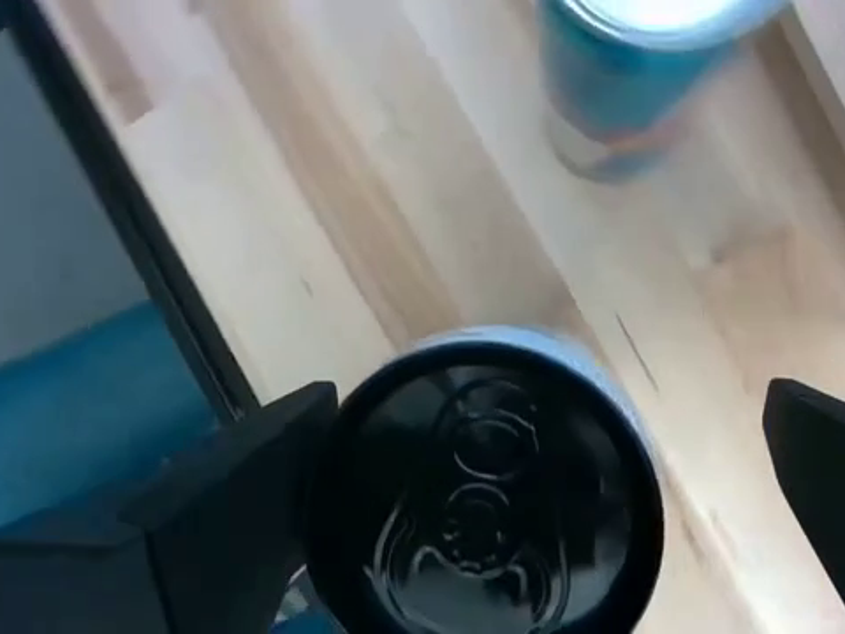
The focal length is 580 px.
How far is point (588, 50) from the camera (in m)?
0.113
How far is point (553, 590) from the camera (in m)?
0.088
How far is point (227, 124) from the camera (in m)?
0.247
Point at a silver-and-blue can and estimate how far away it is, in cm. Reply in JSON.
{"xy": [629, 50], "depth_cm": 10.6}
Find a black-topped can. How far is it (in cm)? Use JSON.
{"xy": [484, 530], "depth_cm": 8.9}
